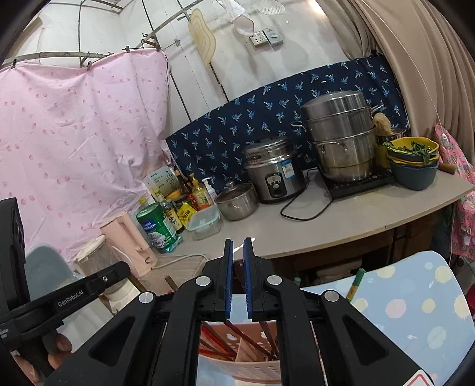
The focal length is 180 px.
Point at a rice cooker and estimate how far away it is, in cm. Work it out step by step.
Pixel: (272, 168)
Endpoints: (250, 179), (297, 159)
Apparent size = sqrt((297 - 250)^2 + (179 - 159)^2) = 51 px
True size ≈ 22.4 cm
Depth = focal length * true size / apparent size = 180 * 22.4 / 51 = 79.1 cm
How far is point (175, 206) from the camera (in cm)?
93.2
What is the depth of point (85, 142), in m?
0.568
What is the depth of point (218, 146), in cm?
104.8
